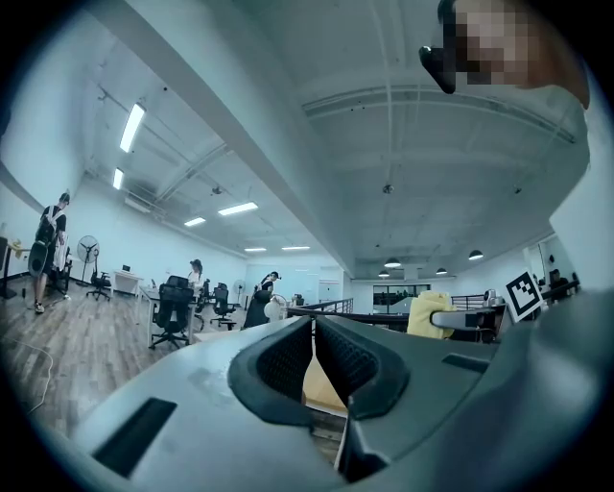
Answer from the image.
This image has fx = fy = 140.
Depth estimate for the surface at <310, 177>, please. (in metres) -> 1.87
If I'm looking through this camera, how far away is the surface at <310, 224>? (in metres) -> 2.08
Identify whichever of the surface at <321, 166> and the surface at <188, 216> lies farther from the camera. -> surface at <188, 216>
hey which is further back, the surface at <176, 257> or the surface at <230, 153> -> surface at <176, 257>
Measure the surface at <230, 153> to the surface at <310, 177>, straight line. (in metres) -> 1.69
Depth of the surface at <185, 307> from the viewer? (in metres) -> 1.67
